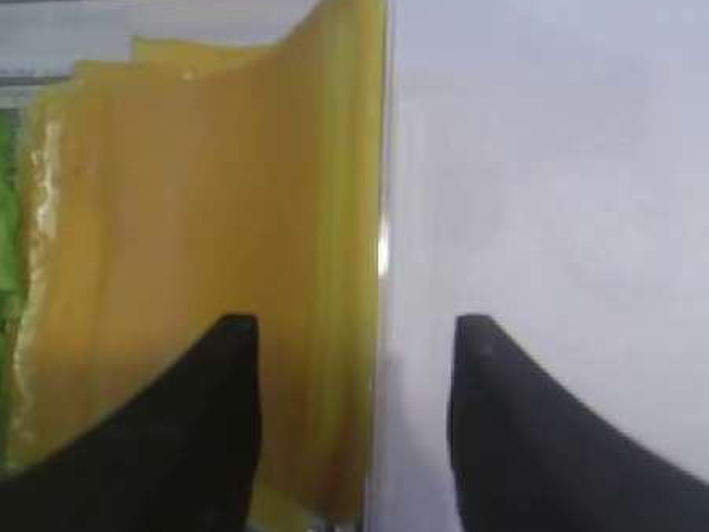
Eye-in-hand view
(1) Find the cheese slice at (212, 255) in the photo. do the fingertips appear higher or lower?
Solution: Lower.
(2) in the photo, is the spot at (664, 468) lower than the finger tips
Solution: Yes.
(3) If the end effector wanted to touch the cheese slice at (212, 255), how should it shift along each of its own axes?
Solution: Left by 28 mm / up by 4 mm / forward by 36 mm.
